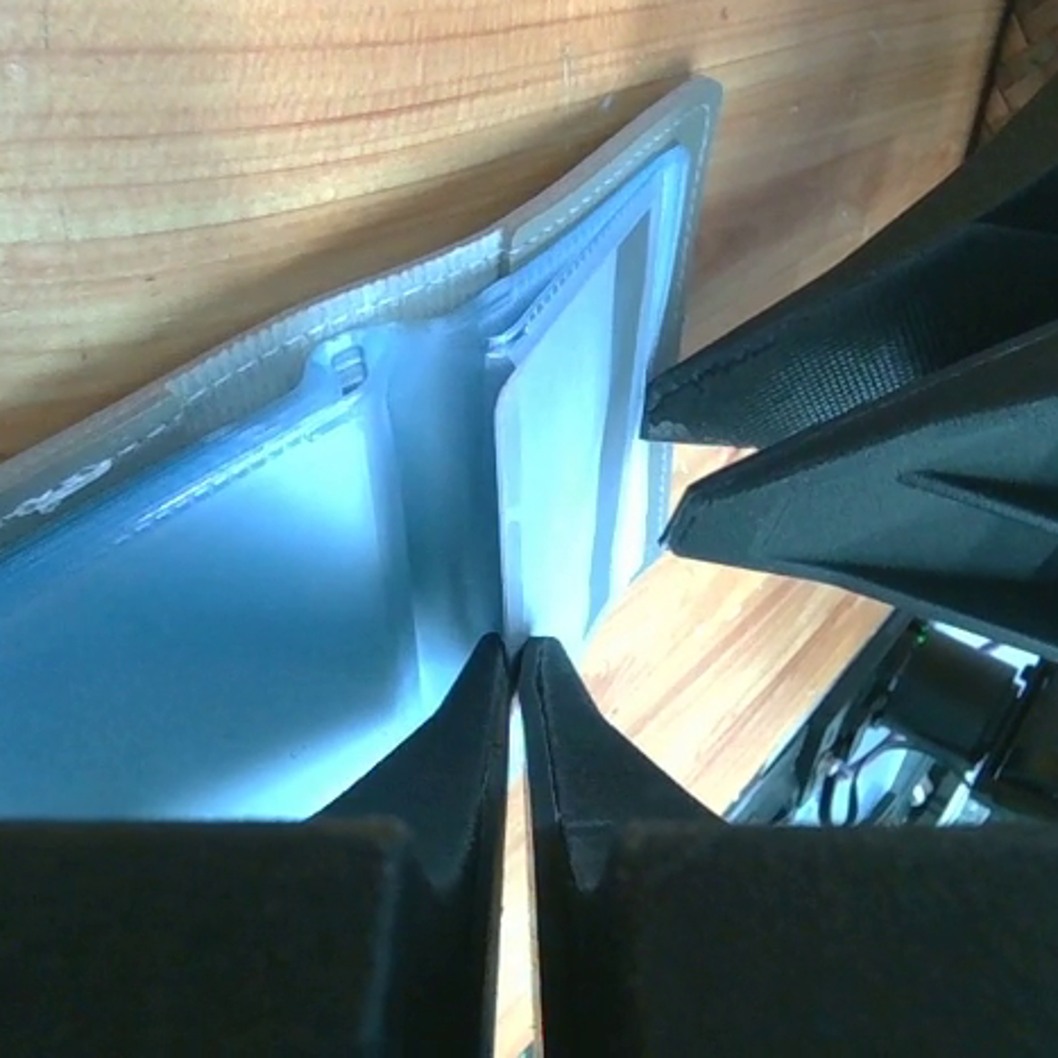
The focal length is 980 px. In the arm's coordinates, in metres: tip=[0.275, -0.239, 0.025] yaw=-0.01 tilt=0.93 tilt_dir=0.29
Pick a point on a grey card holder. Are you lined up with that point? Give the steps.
Grey card holder: at (152, 628)
Spot straight below the gripper: (433, 596)
Error right in the image ≈ -0.050 m
Error up in the image ≈ 0.034 m (as if seen from straight overhead; perspective puts the point's pixel below the landing spot)
Image right, in the arm's axes = (cos(yaw), sin(yaw)) = (cos(-0.01), sin(-0.01)) = (1.000, -0.010)
Image up, in the arm's axes = (-sin(yaw), cos(yaw)) = (0.010, 1.000)
Move = error right · image right + error up · image up = -0.050 · (1.000, -0.010) + 0.034 · (0.010, 1.000) = (-0.050, 0.035) m
Goal = tip + move = (0.275, -0.239) + (-0.050, 0.035) = (0.225, -0.204) m
Distance to move = √((-0.050)² + 0.035²) = 0.061 m
Lined up (within 0.02 m)? 0.061 ≥ 0.02, so no
